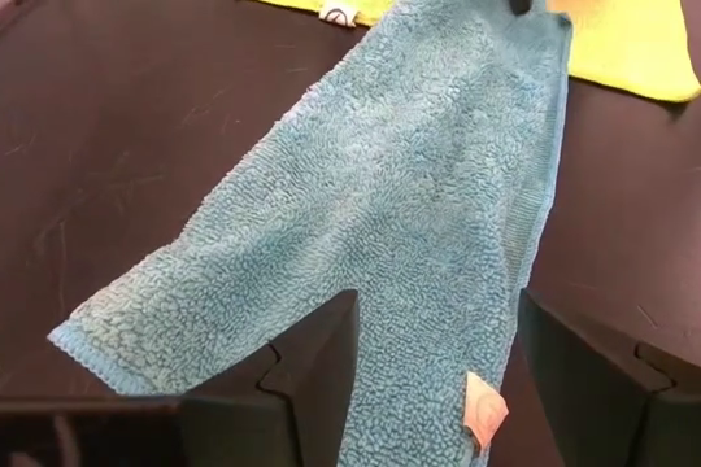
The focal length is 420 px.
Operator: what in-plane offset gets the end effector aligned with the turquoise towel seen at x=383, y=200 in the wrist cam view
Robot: 1.9cm to the left, 0.7cm up
